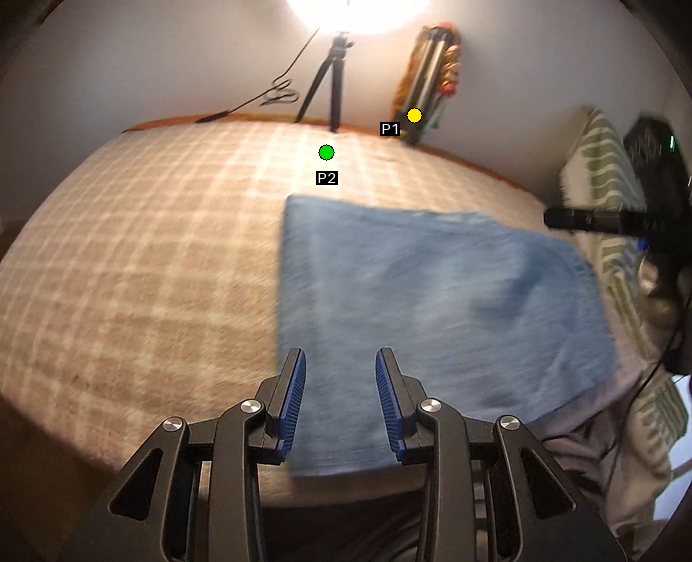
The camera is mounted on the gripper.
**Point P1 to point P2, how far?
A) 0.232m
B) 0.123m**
A

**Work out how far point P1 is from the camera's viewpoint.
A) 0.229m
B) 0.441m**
B

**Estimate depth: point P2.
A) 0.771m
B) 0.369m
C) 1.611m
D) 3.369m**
B

